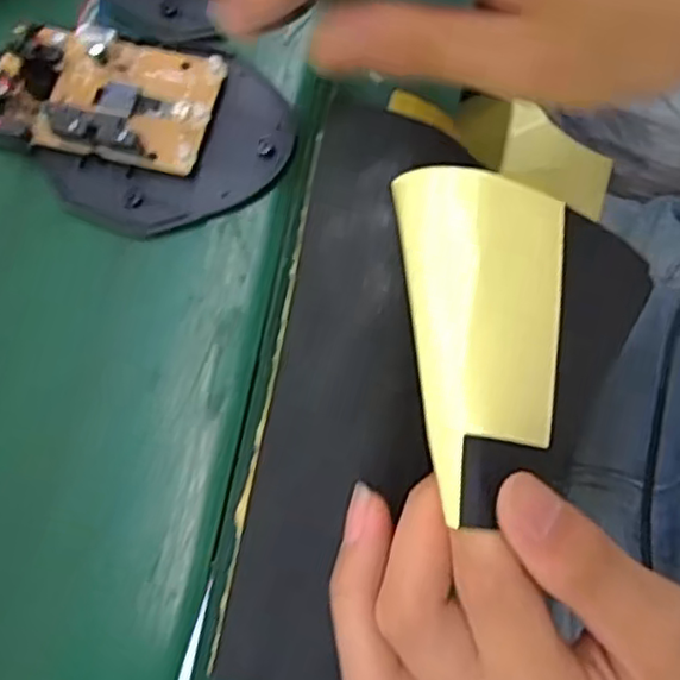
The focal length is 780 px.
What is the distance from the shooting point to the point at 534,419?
0.221 meters

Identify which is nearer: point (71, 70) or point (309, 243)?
point (309, 243)

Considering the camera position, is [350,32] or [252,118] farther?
[252,118]

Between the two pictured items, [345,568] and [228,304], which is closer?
[345,568]

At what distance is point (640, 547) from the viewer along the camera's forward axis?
0.395m

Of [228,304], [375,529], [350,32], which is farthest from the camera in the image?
[228,304]

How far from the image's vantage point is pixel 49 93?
0.284 meters

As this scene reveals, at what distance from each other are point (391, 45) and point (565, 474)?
271 mm

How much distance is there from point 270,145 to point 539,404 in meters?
0.129

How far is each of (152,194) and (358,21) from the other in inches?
4.03

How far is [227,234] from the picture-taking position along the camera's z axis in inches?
10.61

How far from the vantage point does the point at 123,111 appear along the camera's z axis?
0.882 ft

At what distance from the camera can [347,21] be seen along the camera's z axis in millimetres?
201

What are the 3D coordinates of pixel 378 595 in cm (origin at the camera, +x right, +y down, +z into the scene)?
(1.1, 7.0, 22.4)

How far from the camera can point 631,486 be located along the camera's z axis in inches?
16.16

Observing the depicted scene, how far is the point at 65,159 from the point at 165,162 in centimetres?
3.7

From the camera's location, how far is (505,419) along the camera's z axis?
21.5cm

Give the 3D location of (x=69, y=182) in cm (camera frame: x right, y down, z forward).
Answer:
(-9.4, -5.6, 27.5)

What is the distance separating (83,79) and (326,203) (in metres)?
0.103

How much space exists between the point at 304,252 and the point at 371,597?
0.337 ft

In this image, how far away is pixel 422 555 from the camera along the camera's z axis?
0.723ft

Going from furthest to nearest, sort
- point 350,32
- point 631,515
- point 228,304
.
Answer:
1. point 631,515
2. point 228,304
3. point 350,32

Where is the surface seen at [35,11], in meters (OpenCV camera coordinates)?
(-0.117, -0.126, 0.296)
